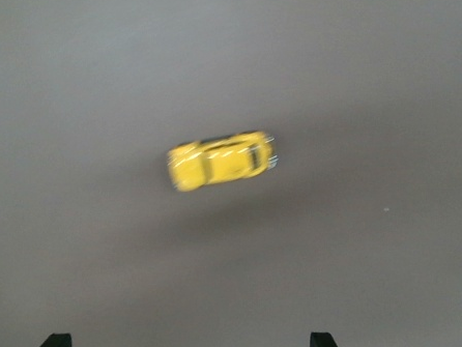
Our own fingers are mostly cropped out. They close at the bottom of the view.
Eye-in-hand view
The side-to-side move that centers the gripper on the yellow beetle car at (229,157) is 2.2 cm right.
In image space, the end effector points at the yellow beetle car at (229,157) after moving up.
Counting only the direction the gripper points, the yellow beetle car at (229,157) is ahead of the jaw tips by 24.7 cm.
